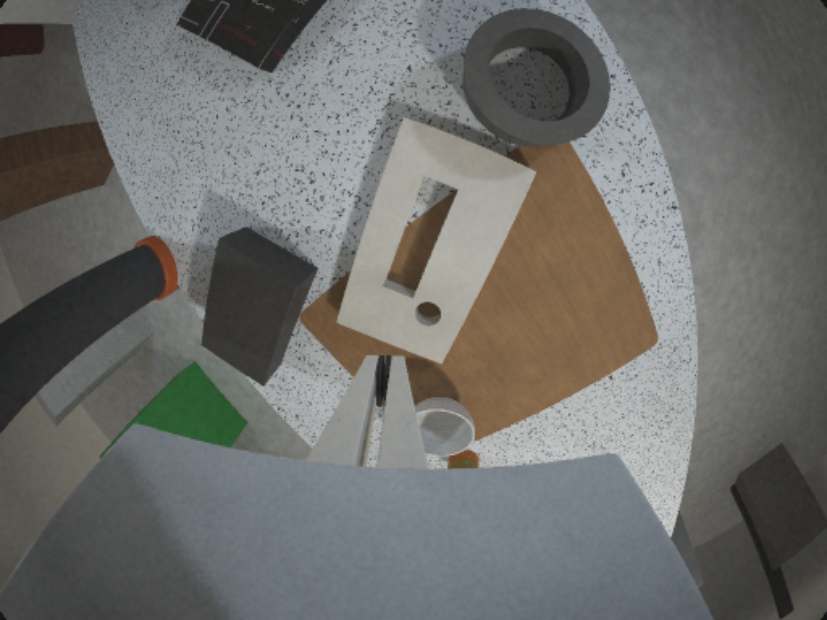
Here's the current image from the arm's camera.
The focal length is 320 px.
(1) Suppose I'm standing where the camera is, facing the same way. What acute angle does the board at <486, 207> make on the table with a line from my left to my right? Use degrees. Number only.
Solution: 70
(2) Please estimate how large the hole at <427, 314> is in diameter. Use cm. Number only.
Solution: 2.5
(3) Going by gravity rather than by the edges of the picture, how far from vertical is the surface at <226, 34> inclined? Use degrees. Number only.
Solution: 90
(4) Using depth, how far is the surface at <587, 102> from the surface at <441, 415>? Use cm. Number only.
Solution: 36.0
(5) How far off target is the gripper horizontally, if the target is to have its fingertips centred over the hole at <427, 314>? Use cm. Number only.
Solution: 5.6
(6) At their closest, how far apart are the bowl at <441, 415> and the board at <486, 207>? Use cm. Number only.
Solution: 4.4
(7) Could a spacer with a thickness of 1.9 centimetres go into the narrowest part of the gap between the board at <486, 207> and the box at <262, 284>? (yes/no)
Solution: yes
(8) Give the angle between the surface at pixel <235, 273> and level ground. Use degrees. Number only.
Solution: 0
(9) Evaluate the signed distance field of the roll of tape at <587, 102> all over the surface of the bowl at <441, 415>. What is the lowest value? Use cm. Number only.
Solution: 26.1
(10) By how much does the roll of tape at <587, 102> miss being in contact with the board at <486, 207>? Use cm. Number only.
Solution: 1.4
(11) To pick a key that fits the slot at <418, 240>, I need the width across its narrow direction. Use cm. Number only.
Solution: 3.1
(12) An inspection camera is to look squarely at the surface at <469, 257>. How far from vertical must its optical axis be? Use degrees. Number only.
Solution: 0
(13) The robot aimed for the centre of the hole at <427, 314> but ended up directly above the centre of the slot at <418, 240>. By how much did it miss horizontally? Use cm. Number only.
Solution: 7.2
